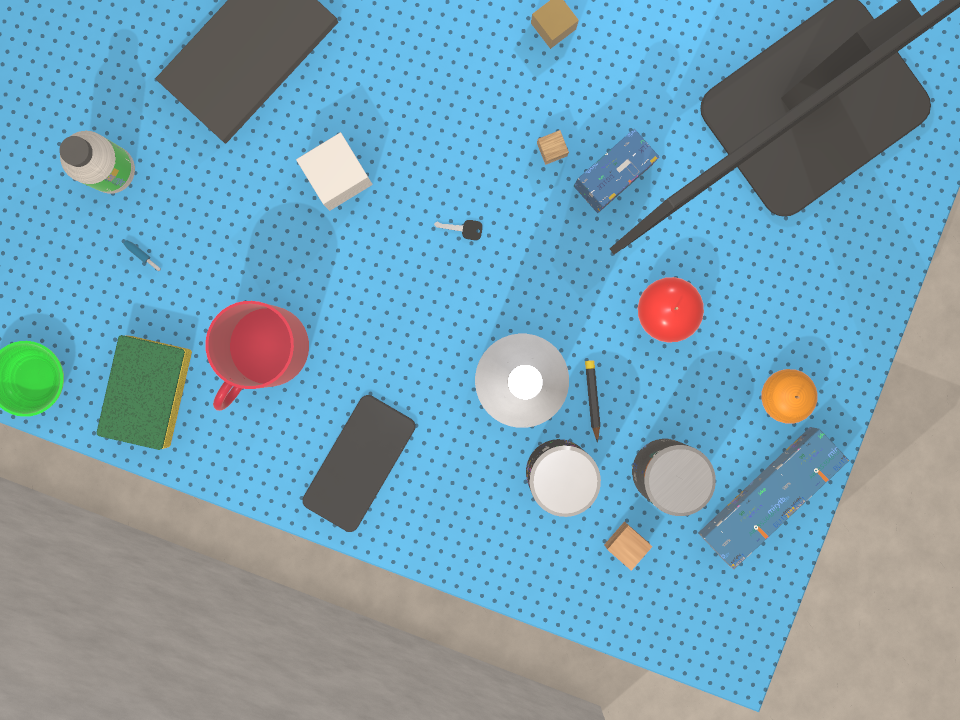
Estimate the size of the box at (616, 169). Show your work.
Real size ≈ 8.9 cm
Edges: (584, 198), (647, 143)
Size in the image = √((647 − 584)² + (198 − 143)²) = 84 px
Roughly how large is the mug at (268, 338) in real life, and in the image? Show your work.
Real size ≈ 10.8 cm
Edges: (210, 364), (302, 324)
Size in the image = √((302 − 210)² + (364 − 324)²) = 100 px
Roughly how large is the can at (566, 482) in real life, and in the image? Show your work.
Real size ≈ 8.4 cm
Edges: (534, 450), (589, 505)
Size in the image = √((589 − 534)² + (505 − 450)²) = 78 px
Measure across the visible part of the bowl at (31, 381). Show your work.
Real size ≈ 8.2 cm
Edges: (31, 415), (32, 341)
Size in the image = √((32 − 31)² + (415 − 341)²) = 74 px
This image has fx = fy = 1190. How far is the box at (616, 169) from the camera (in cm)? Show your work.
Distance = focal length × real size ÷ size in the image = 1190 × 8.9 ÷ 84 = 126.1 cm
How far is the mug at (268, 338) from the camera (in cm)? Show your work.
Distance = focal length × real size ÷ size in the image = 1190 × 10.8 ÷ 100 = 128.5 cm
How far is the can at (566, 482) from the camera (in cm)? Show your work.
Distance = focal length × real size ÷ size in the image = 1190 × 8.4 ÷ 78 = 128.2 cm
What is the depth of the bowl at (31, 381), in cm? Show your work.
Distance = focal length × real size ÷ size in the image = 1190 × 8.2 ÷ 74 = 131.9 cm
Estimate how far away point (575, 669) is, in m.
2.258
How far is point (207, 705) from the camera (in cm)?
150.7
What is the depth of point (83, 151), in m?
1.224
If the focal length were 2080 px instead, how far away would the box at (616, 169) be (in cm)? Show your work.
Distance = focal length × real size ÷ size in the image = 2080 × 8.9 ÷ 84 = 220.4 cm
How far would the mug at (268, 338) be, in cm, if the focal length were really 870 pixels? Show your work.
Distance = focal length × real size ÷ size in the image = 870 × 10.8 ÷ 100 = 94.0 cm
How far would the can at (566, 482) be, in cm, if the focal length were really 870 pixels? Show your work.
Distance = focal length × real size ÷ size in the image = 870 × 8.4 ÷ 78 = 93.7 cm
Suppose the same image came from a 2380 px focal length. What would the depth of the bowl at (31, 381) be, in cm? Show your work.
Distance = focal length × real size ÷ size in the image = 2380 × 8.2 ÷ 74 = 263.7 cm
